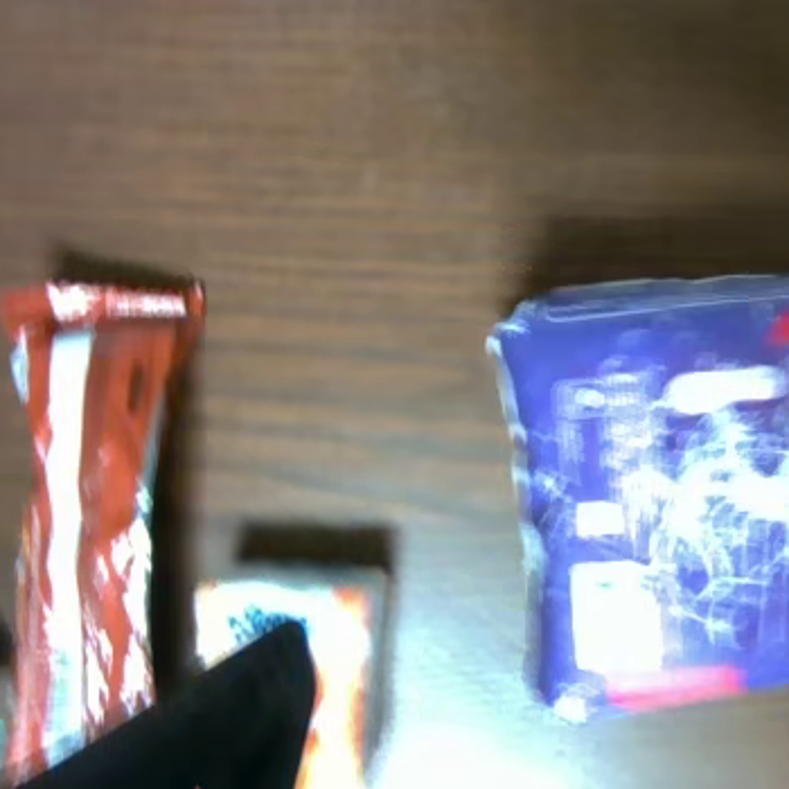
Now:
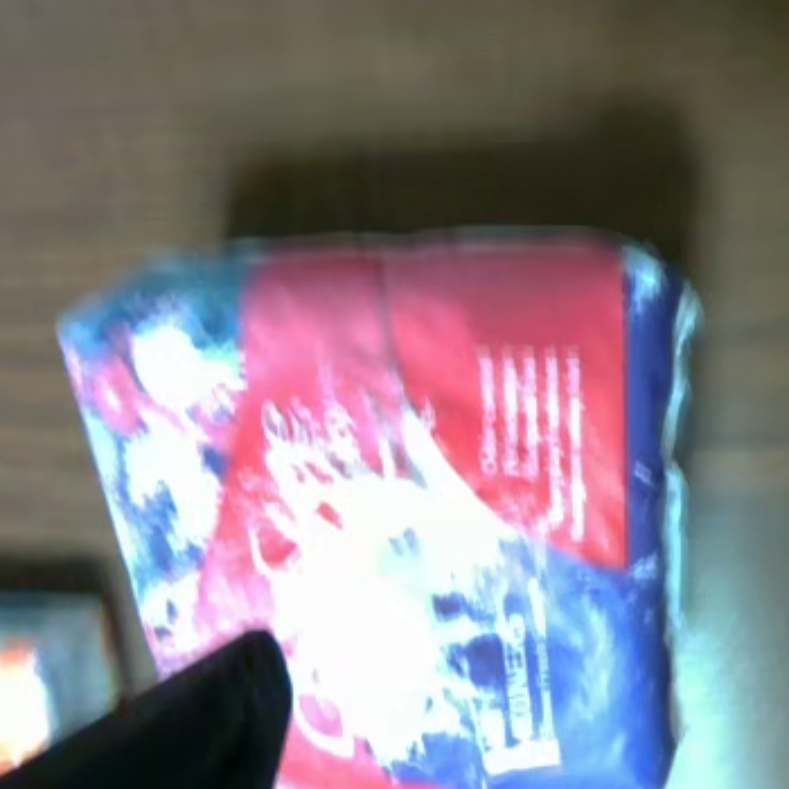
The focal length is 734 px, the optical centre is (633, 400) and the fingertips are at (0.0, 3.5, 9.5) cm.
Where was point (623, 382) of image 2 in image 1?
out of view
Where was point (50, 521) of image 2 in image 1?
[350, 496]
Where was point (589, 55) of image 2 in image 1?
out of view
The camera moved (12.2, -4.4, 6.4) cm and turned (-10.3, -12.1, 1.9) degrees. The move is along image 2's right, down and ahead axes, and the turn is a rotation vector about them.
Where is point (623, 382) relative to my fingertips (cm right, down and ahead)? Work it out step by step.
In image 1: out of view, so can't triangulate
Estimated depth ~ 14.5 cm
Right of the camera = (x - centre x) * depth / focal length = (623 - 633) * 14.5 / 734 = -0.2 cm
Down from the camera = (y - centre y) * depth / focal length = (382 - 400) * 14.5 / 734 = -0.4 cm
Offset = (right, down, depth) - fingertips = (-0.2, -0.4, 14.5) - (0.0, 3.5, 9.5) = (-0.2, -3.9, 5.0) cm
Between the fingers? no
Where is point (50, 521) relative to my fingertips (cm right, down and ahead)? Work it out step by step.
In image 1: (350, 496)
Lens distortion: small
Corrected for the turn = (350, 496) rotated by (10.3, 12.1, -1.9) degrees = (520, 368)
Disparity in x = 520 - 50 = 470 px
Pixels from centre = 520 - 633 = -113 px
Depth = (focal length * move right - pixels from centre * move ahead) / disparity = (734 * 12.2 - (-113) * 6.4) / 470 = (8954.8 - (-723.2)) / 470 = 9678 / 470 = 20.6 cm
Right of the camera ~ -16.6 cm
Down from the camera ~ 3.4 cm
Offset = (right, down, depth) - fingertips = (-16.6, 3.4, 20.6) - (0.0, 3.5, 9.5) = (-16.6, -0.1, 11.1) cm
Between the fingers? no
